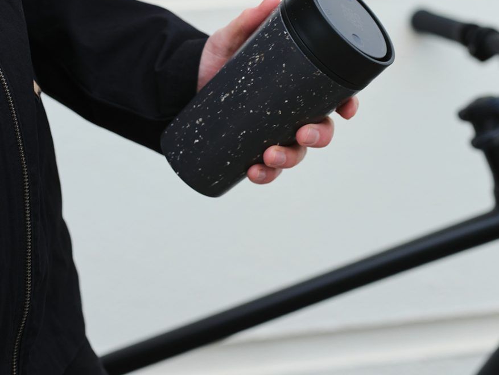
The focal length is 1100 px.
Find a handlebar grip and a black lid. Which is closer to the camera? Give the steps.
Handlebar grip: pixel (438, 25), depth: about 125.7 cm
Black lid: pixel (337, 30), depth: about 73.8 cm
Comparison: 73.8 < 125.7
Closer: black lid
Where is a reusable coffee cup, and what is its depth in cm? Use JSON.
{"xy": [278, 84], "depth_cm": 77.0}
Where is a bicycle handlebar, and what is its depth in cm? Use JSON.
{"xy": [475, 39], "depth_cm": 110.2}
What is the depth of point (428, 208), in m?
1.471
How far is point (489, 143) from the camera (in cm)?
100.0
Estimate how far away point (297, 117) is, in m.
0.788
